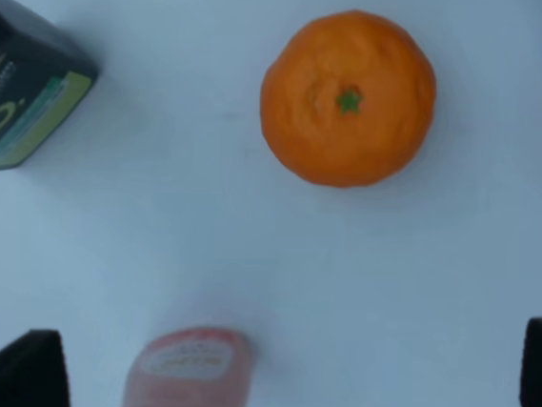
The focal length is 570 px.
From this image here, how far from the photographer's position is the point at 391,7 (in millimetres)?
278

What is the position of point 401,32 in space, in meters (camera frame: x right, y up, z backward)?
(0.050, 0.066, -0.223)

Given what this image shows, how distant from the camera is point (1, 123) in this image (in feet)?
0.723

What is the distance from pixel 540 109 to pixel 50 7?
240 mm

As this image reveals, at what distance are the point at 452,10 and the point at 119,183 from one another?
182 mm

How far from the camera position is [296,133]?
22.2cm

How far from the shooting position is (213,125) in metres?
0.279

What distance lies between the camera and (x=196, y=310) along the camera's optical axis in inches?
11.31

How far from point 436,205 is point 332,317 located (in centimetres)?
7.7

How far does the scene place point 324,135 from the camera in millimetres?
220

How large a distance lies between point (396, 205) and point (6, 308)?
0.199 metres

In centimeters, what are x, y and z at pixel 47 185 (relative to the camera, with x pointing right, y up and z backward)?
(-10.8, 0.9, -27.9)

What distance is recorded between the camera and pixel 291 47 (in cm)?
22.7

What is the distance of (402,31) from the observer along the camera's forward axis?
0.225 metres

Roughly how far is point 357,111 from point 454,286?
0.400 feet

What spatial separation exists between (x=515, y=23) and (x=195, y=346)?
216 millimetres

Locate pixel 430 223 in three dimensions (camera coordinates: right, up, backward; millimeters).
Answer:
(79, -10, -287)

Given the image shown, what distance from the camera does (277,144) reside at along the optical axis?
0.229 metres
